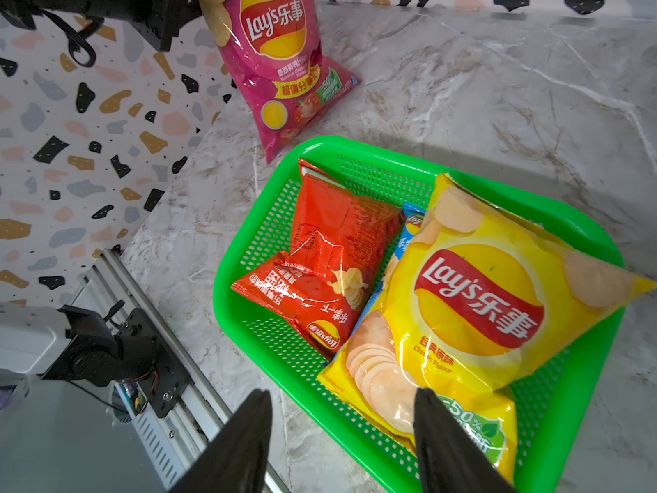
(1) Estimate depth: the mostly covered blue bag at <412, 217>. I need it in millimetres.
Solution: Roughly 320 mm.
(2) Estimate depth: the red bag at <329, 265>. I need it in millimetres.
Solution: Roughly 327 mm.
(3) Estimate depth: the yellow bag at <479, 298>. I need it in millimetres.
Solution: Roughly 186 mm.
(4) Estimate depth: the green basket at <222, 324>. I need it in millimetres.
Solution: Roughly 337 mm.
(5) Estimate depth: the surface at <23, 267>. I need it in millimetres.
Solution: Roughly 584 mm.
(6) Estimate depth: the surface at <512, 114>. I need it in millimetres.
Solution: Roughly 373 mm.
